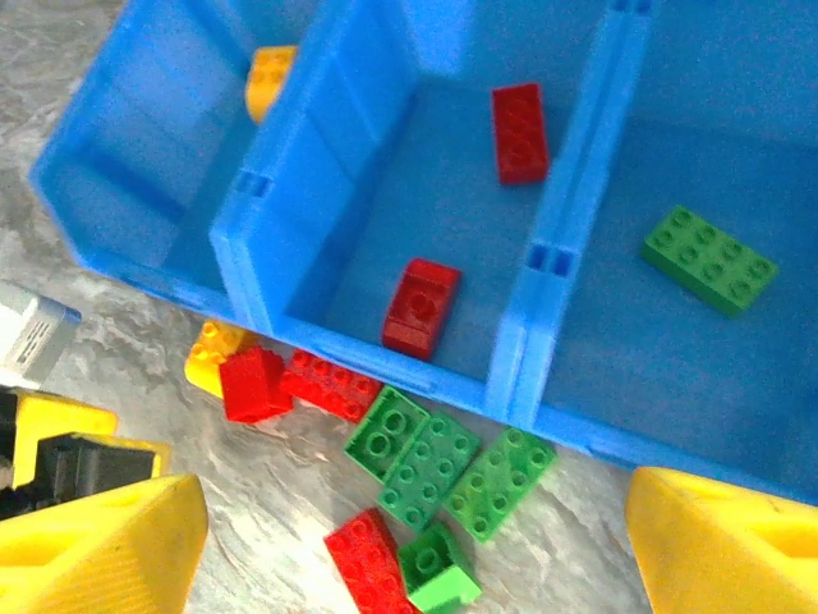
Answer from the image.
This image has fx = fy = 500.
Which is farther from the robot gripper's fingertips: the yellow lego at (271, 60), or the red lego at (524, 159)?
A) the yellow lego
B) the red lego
A) the yellow lego
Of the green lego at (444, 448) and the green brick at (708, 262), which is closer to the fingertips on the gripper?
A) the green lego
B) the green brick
A) the green lego
